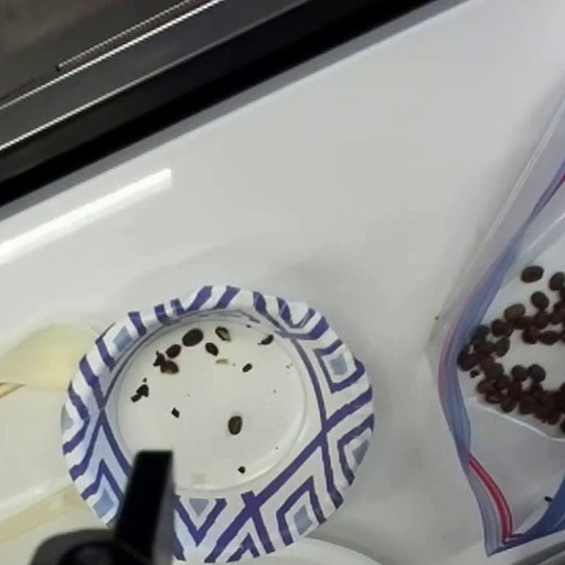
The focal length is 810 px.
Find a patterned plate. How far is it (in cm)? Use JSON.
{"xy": [223, 377], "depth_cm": 41.3}
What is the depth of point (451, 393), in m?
0.426
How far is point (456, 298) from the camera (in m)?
0.405
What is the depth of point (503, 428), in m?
0.442
